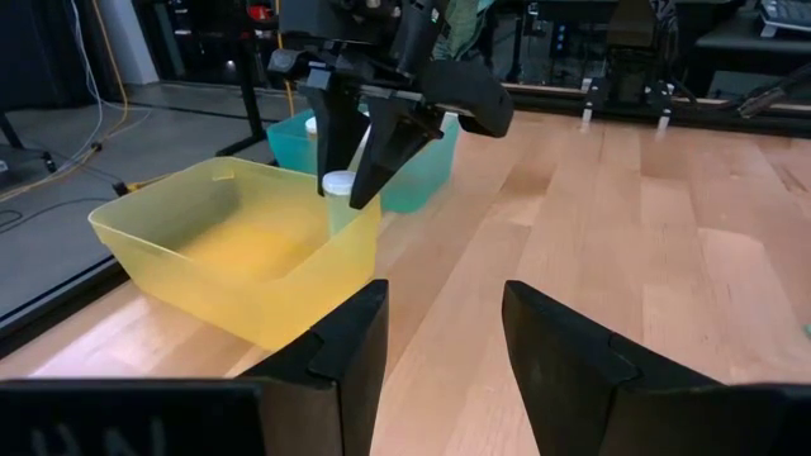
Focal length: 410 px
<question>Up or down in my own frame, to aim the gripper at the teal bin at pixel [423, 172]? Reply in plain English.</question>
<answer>For pointing at the teal bin at pixel [423, 172], the required vertical shift in the gripper's frame is down.</answer>
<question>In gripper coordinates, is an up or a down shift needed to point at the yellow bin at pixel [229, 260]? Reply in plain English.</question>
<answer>In gripper coordinates, pointing straight at the yellow bin at pixel [229, 260] requires the gripper to move down.</answer>
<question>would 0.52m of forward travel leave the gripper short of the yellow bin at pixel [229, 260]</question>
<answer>No.</answer>
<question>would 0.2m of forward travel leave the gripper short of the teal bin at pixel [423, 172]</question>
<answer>Yes.</answer>
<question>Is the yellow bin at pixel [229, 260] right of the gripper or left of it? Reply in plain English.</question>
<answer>The yellow bin at pixel [229, 260] lies to the gripper's left.</answer>
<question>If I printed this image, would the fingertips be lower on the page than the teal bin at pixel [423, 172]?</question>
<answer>Yes.</answer>
